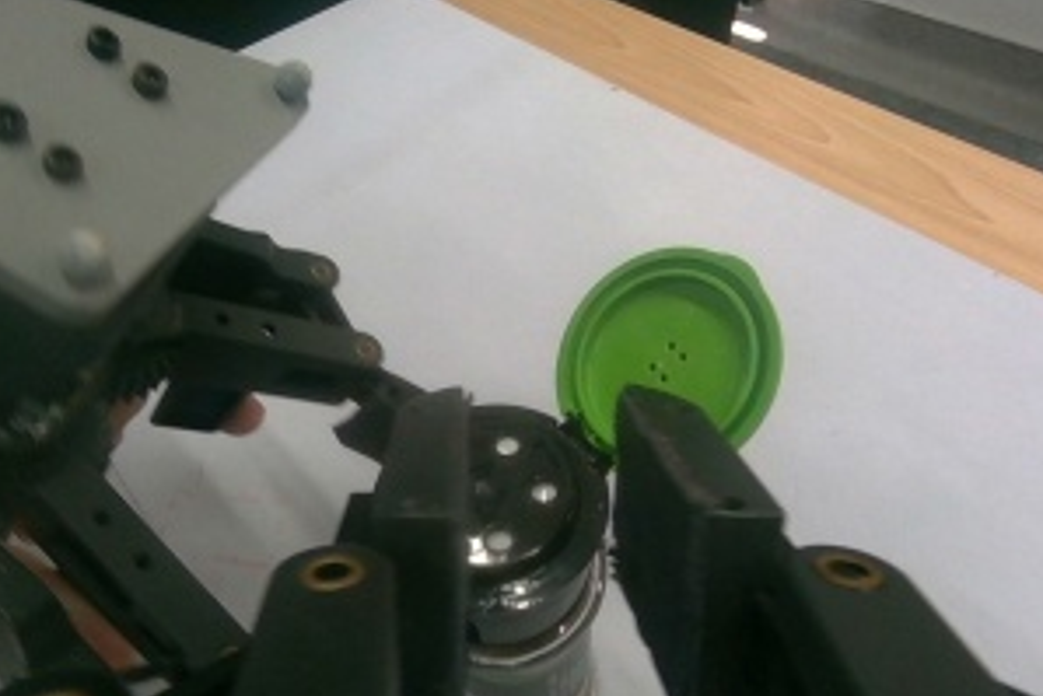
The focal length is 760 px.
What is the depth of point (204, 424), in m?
0.18
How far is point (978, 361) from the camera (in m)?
0.26
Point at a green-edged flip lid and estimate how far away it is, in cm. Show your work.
Position in the image: (673, 327)
Edge pixels: (562, 357), (779, 340)
Size in the image = √((779 − 562)² + (357 − 340)²) = 218 px
Physical size ≈ 3.8 cm
Depth = focal length × physical size / size in the image = 760 × 3.8 / 218 = 13.2 cm
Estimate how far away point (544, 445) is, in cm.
11.8
